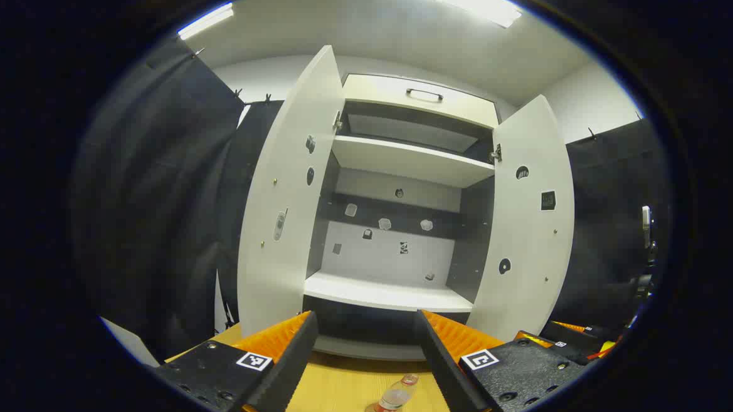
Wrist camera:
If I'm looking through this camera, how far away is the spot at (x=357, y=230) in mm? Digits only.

749

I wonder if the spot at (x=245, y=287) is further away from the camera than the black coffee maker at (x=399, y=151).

not in the image

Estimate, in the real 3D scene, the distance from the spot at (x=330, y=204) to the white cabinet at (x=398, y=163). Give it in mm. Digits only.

301

